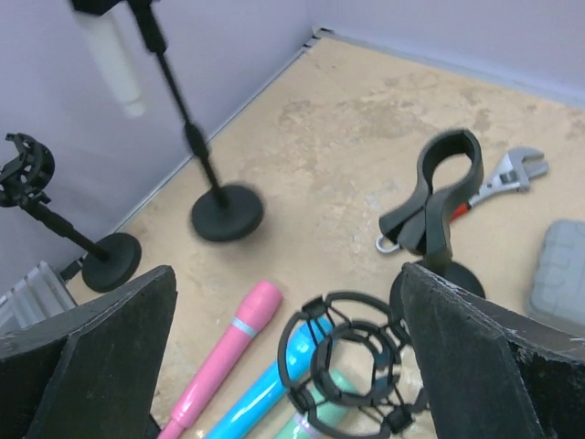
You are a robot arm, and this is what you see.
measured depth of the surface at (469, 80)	65.6 centimetres
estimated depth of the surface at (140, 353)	11.6 centimetres
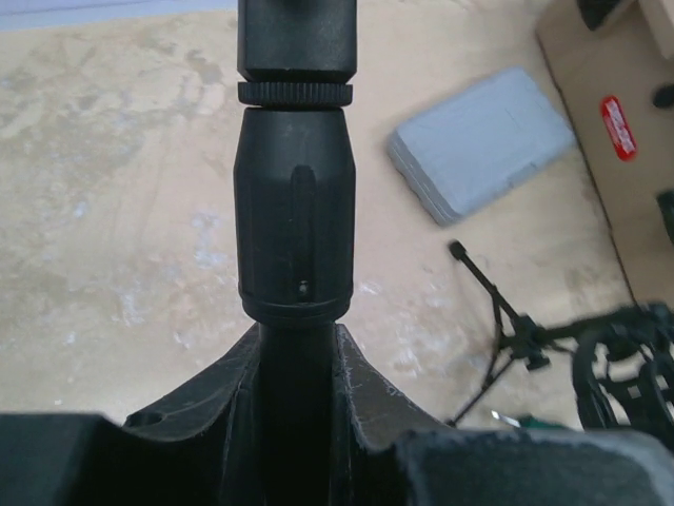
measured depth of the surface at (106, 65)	45.8 centimetres
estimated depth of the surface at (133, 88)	45.8 centimetres
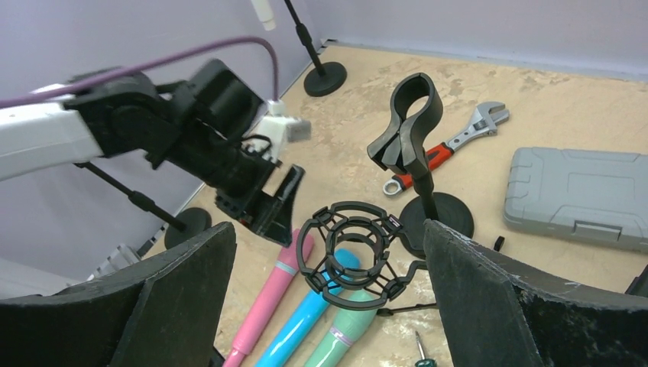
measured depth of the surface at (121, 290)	7.3 centimetres
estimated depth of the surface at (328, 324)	48.1 centimetres
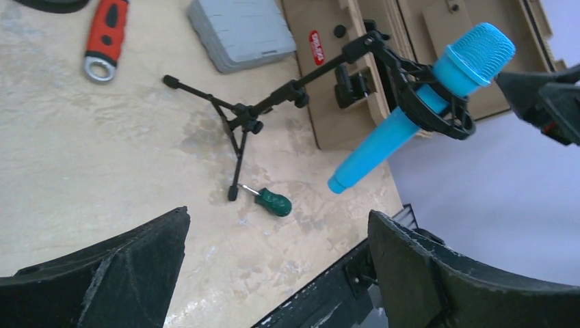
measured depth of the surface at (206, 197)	41.0 centimetres
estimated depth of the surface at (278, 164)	53.3 centimetres
